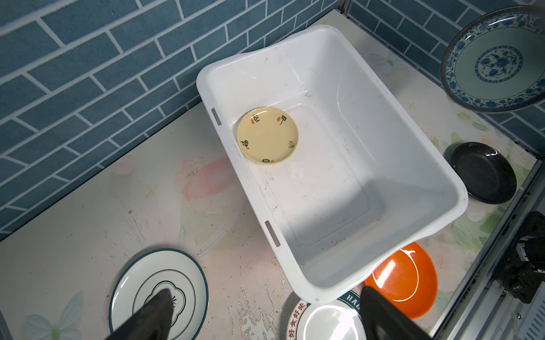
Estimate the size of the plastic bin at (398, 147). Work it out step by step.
Actual span ≈ 40.9 cm
Edge pixels: (253, 51), (390, 255)
Span in pixels = √((390 - 253)² + (255 - 51)²) = 246 px
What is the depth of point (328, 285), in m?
0.263
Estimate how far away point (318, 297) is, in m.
0.251
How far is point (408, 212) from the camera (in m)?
0.369
